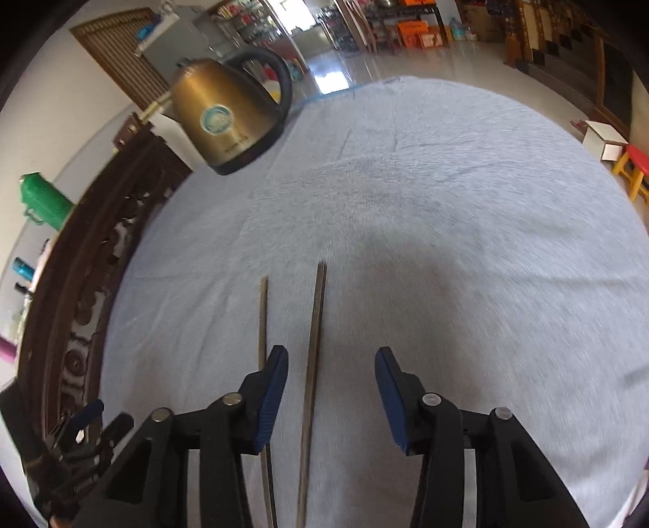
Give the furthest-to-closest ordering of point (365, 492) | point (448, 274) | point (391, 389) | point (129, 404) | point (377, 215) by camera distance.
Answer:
point (129, 404)
point (377, 215)
point (448, 274)
point (365, 492)
point (391, 389)

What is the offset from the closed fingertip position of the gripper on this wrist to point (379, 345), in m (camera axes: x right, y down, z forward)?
(0.032, 0.003, 0.033)

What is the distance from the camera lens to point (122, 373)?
28.1 centimetres

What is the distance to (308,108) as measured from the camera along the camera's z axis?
0.397 meters

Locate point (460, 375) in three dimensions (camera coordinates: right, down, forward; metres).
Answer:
(0.081, 0.055, 0.132)

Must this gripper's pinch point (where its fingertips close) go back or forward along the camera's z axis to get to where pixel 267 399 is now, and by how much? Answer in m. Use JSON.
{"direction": "back", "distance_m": 0.045}

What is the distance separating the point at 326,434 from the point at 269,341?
8.8cm

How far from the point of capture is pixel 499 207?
166 mm

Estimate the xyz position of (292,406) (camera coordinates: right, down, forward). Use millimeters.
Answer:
(-27, 87, 165)

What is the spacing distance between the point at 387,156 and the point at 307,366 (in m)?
0.227

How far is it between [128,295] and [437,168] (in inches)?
21.38

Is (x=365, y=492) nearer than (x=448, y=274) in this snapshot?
Yes

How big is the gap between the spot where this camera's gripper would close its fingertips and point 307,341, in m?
0.058

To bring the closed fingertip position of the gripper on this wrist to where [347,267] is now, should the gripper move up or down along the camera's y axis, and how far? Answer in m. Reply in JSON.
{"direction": "up", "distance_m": 0.052}

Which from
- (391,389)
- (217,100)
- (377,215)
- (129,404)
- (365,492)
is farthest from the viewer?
(217,100)

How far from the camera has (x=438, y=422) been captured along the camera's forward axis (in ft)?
0.216

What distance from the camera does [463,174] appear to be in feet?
0.637

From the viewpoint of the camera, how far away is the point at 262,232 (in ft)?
0.862

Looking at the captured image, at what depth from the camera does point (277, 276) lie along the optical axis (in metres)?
0.225

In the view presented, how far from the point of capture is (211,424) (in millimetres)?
64

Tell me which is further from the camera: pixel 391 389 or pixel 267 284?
pixel 267 284

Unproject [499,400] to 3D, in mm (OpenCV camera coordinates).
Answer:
(104, 69, 114)

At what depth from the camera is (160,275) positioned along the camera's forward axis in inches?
13.11

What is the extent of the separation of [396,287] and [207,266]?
0.226 metres

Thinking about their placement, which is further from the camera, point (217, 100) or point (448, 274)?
point (217, 100)

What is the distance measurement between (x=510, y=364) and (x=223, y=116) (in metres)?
0.447
